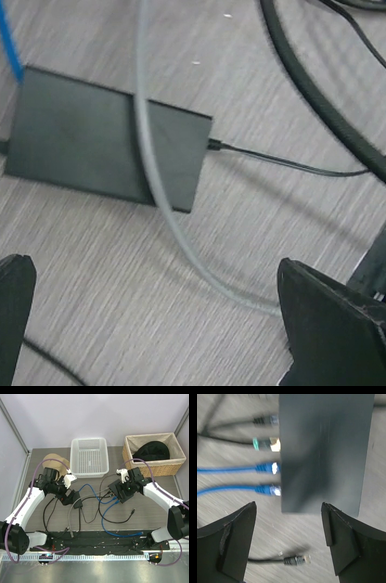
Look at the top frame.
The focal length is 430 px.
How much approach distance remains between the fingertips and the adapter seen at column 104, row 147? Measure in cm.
about 8.9 cm

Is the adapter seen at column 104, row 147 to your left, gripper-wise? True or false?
true

